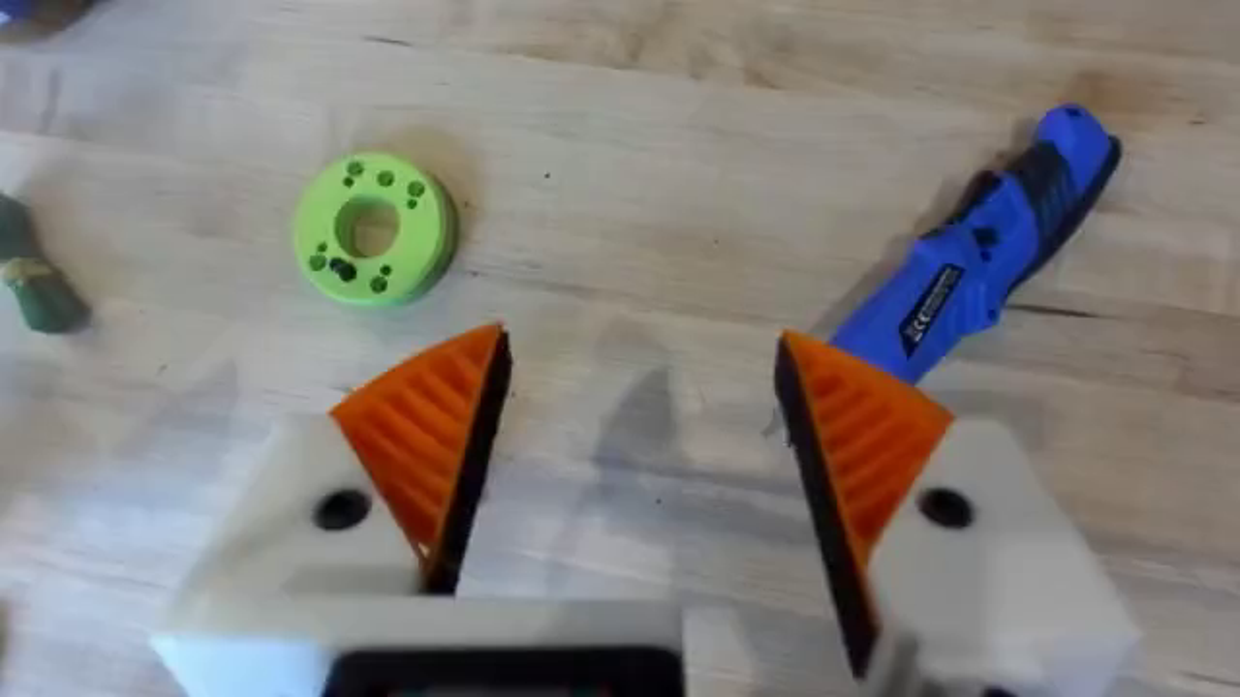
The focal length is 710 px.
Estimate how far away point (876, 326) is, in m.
0.344
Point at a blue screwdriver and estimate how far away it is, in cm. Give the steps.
Pixel: (979, 262)
Opposite edges: (949, 218), (1019, 281)
Size in the image = sqrt((1019 - 949)**2 + (281 - 218)**2) = 94 px
True size ~ 4.6 cm
Distance = focal length * true size / size in the image = 710 * 4.6 / 94 = 34.7 cm
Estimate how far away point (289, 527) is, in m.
0.145
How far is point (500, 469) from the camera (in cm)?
39.4
